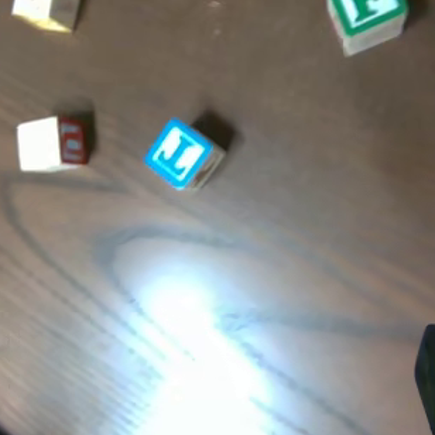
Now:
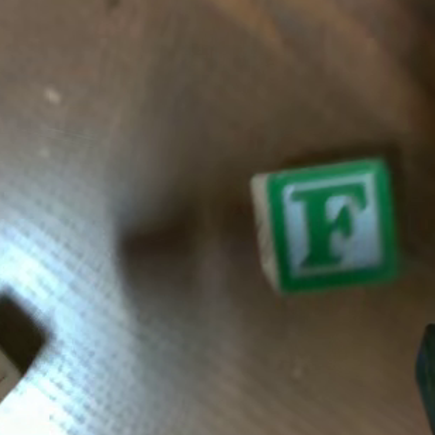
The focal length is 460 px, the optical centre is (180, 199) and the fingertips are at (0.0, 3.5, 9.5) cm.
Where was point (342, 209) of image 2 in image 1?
out of view
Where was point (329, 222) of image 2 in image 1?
out of view
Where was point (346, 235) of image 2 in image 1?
out of view
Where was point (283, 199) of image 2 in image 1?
out of view
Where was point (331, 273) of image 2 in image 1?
[371, 19]
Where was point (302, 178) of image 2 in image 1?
out of view
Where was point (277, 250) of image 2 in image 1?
[341, 18]
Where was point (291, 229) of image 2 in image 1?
[345, 6]
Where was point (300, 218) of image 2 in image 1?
out of view
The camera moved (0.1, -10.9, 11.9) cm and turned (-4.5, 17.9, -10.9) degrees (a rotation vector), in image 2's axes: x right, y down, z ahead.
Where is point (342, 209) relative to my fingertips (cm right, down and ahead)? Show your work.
Same point in image 1: out of view, so can't triangulate
Depth by eye ≈ 11.2 cm
Right of the camera = (x - centre x) * depth / focal length = (342 - 180) * 11.2 / 460 = 3.9 cm
Down from the camera = (y - centre y) * depth / focal length = (209 - 199) * 11.2 / 460 = 0.2 cm
From the fingertips = (right, down, depth) - fingertips = (3.9, 0.2, 11.2) - (0.0, 3.5, 9.5) = (3.9, -3.3, 1.7) cm
Would closing now pinch that exact spot? no
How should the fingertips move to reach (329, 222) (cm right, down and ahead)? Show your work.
Same point in image 1: out of view, so can't triangulate
Depth by eye ≈ 11.2 cm
Right of the camera = (x - centre x) * depth / focal length = (329 - 180) * 11.2 / 460 = 3.6 cm
Down from the camera = (y - centre y) * depth / focal length = (222 - 199) * 11.2 / 460 = 0.6 cm
From the fingertips = (right, down, depth) - fingertips = (3.6, 0.6, 11.2) - (0.0, 3.5, 9.5) = (3.6, -2.9, 1.7) cm
Would closing now pinch that exact spot? no
